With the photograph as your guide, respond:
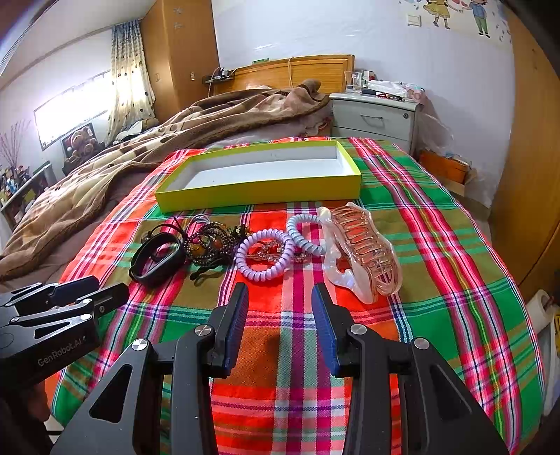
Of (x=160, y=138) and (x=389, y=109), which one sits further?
(x=160, y=138)

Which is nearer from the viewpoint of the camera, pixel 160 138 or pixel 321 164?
pixel 321 164

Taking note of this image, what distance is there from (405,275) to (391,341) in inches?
4.52

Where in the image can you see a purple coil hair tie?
(264, 254)

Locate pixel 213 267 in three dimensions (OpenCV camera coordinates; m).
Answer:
(-0.058, 0.029, 0.184)

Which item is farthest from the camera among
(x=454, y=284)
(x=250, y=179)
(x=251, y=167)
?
(x=251, y=167)

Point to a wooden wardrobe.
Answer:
[536,175]

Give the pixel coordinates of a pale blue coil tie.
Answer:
(305, 235)

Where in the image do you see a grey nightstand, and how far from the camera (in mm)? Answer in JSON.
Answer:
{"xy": [375, 116], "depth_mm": 765}

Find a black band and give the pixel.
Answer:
[156,259]

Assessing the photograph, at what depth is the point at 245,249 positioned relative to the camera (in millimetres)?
195

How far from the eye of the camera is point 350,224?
0.156 m

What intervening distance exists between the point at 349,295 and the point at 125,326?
7.75 inches

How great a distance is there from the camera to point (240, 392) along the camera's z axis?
0.107 meters

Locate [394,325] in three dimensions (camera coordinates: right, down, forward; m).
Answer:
(0.084, 0.065, 0.130)

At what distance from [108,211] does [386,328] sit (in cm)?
64.4

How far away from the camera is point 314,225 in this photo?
0.751 ft

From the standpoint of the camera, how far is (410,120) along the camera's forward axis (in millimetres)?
678

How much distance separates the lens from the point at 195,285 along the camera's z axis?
0.588ft

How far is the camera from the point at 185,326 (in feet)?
0.482

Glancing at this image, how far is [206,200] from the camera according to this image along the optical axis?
0.266 metres

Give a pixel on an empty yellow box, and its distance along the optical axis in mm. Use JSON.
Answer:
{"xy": [259, 194], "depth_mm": 259}

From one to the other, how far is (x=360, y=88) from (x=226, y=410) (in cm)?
112.7
